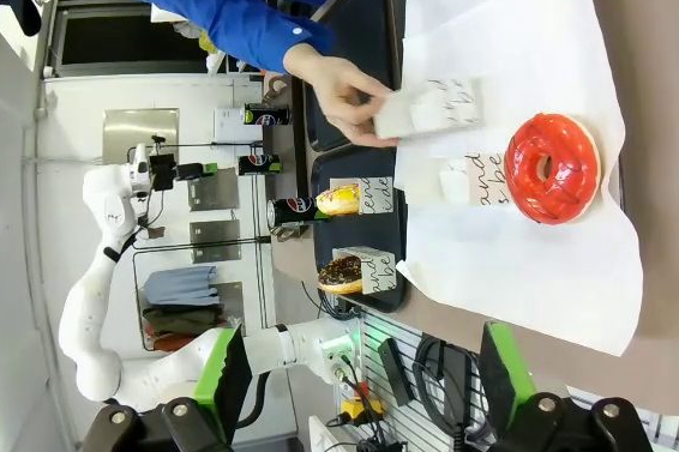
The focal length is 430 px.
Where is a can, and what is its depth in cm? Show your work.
Position in the image: (259, 114)
Opposite edges: (241, 114), (289, 114)
Size in pixels = 289 - 241 = 48 px
Physical size ≈ 11.6 cm
Distance from the camera = focal length × physical size / size in pixels = 430 × 11.6 / 48 = 103.9 cm
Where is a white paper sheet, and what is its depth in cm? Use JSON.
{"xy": [499, 12], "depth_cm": 39.1}
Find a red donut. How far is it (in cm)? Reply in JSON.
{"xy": [552, 156], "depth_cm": 31.9}
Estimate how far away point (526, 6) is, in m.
0.358
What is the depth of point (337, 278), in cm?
64.9
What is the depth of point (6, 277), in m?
3.115
